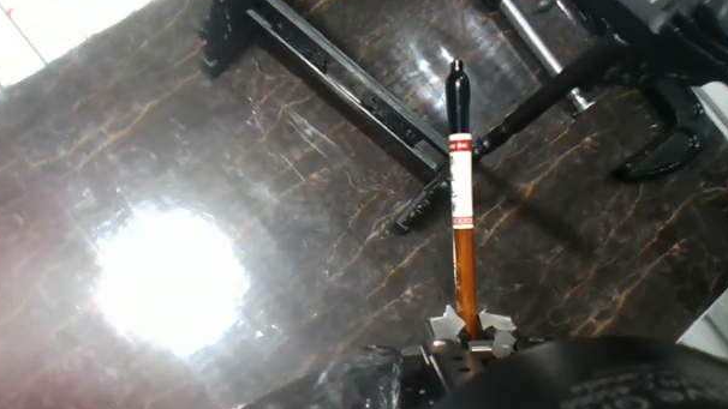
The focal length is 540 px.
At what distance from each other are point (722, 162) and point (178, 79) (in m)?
0.592

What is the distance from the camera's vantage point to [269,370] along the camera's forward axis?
1.629ft

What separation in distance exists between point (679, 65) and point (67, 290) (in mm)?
488

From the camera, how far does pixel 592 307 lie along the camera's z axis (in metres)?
0.552

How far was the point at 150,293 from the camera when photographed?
494 millimetres

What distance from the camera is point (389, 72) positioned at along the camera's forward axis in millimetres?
570

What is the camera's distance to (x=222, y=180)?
1.715 ft

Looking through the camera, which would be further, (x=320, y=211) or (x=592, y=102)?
(x=592, y=102)

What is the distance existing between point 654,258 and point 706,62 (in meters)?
0.427

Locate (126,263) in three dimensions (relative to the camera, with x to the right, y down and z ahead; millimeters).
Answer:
(-214, 53, 496)

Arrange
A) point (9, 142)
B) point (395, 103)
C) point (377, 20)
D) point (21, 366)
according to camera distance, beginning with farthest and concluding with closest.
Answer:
point (377, 20) > point (9, 142) > point (21, 366) > point (395, 103)

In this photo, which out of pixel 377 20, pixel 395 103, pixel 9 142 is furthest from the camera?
pixel 377 20

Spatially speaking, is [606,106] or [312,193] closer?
[312,193]

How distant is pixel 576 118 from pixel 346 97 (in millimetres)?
269

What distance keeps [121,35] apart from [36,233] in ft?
0.666

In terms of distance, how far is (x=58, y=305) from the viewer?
481 millimetres

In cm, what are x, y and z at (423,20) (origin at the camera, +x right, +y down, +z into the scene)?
(6.4, -19.8, 58.7)

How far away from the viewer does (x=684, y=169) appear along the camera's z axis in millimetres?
597

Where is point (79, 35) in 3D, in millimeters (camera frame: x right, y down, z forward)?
(-272, -162, 530)

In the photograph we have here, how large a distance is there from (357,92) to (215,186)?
0.543 feet

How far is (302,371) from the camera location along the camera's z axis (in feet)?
1.644

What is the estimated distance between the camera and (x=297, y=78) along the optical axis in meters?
0.553

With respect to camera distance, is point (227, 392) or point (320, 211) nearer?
point (227, 392)
